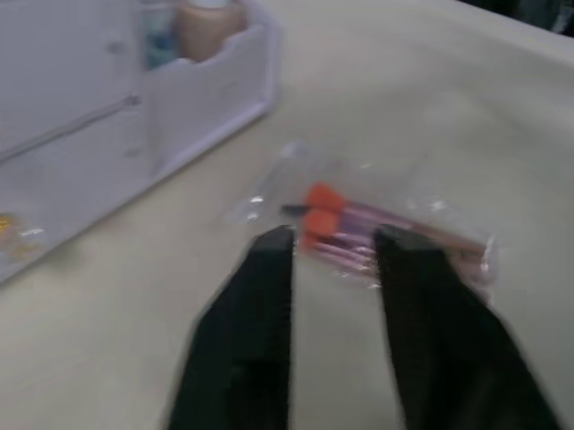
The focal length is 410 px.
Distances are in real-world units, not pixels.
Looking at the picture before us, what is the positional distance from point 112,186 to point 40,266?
0.170ft

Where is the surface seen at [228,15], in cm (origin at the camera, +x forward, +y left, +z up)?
(25.5, 3.8, 12.8)

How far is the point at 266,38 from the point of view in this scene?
269 millimetres

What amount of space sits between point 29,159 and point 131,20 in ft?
0.24

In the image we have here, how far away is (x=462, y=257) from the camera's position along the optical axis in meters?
0.23

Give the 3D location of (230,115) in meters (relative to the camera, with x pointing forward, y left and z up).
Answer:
(0.272, 0.038, 0.068)

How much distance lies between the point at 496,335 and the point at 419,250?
0.02 meters

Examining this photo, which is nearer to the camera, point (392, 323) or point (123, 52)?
point (392, 323)

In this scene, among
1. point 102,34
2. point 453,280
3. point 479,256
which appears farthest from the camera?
point 479,256

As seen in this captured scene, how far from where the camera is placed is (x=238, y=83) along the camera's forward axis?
0.26 m

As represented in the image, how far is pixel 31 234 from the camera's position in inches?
7.26

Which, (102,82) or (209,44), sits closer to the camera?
(102,82)

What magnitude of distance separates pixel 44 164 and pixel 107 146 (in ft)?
0.10

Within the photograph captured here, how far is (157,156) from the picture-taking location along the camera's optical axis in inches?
8.81

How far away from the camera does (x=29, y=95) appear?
14.7cm

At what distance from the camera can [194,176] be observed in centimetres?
26.4

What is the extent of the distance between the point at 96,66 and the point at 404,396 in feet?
0.54

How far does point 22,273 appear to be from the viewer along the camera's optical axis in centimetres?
19.6

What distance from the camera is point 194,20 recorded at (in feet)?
0.82

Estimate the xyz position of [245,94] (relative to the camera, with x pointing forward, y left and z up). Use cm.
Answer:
(27.8, 2.9, 8.4)

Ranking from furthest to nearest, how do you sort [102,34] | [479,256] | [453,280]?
[479,256] → [102,34] → [453,280]

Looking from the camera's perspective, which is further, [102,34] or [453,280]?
[102,34]

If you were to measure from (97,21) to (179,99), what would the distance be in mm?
65
